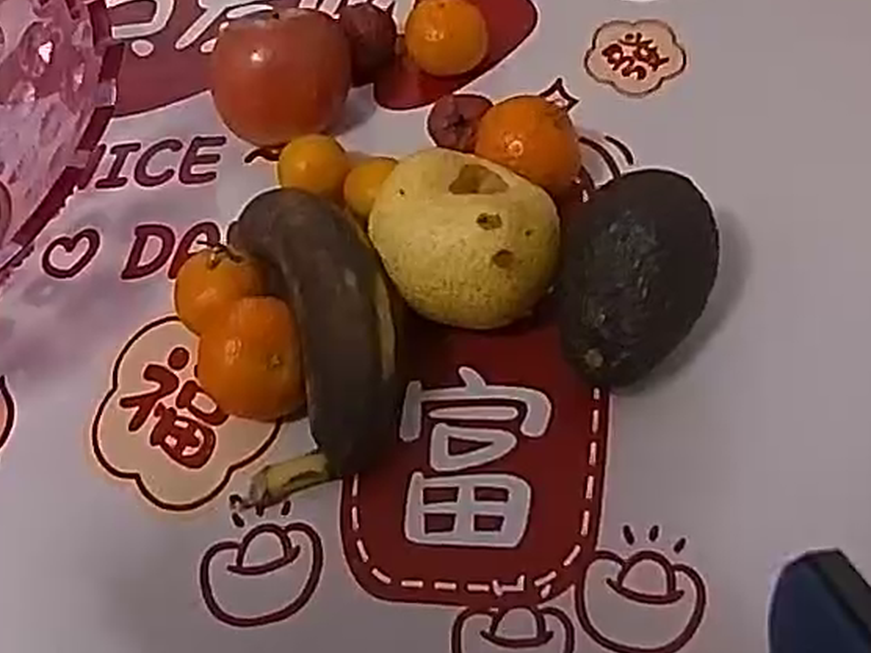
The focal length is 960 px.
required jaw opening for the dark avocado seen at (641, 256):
6 centimeters
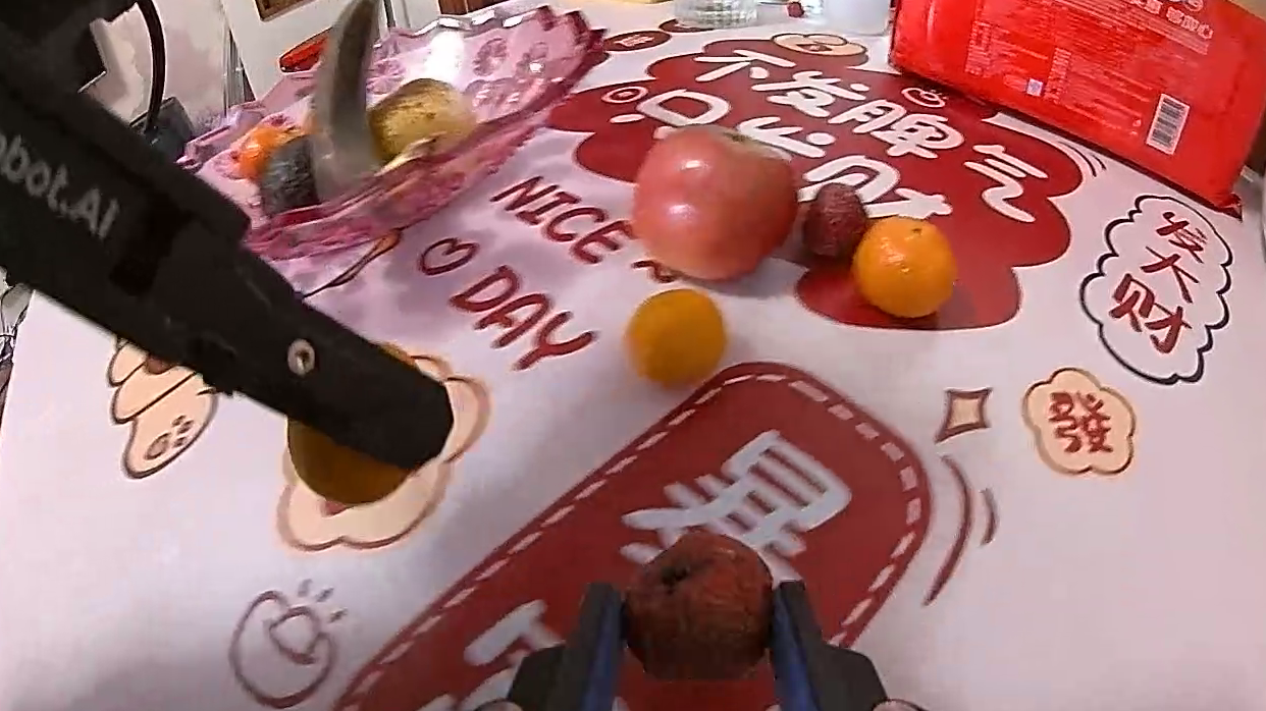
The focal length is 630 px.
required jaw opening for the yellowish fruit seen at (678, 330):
3 centimeters
